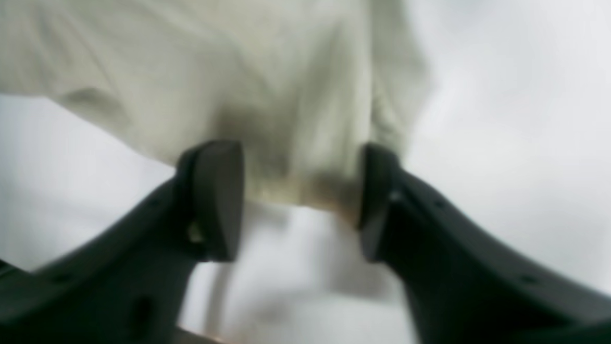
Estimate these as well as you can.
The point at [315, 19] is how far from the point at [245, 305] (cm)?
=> 16.4 centimeters
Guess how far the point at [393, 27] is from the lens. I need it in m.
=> 0.133 meters
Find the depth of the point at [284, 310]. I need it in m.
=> 0.172 meters
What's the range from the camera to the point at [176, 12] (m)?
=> 0.129 meters
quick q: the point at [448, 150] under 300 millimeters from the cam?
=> yes
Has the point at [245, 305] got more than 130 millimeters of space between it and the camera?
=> yes
